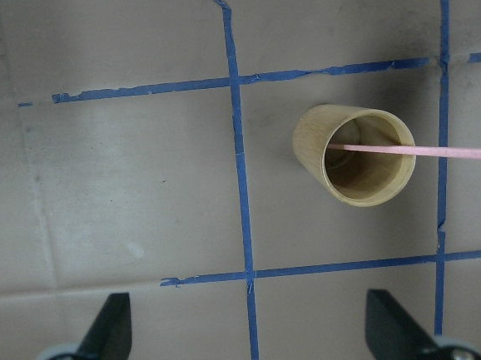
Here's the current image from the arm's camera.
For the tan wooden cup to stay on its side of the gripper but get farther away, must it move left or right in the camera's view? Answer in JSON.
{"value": "right"}
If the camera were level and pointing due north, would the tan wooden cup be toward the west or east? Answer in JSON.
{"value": "east"}
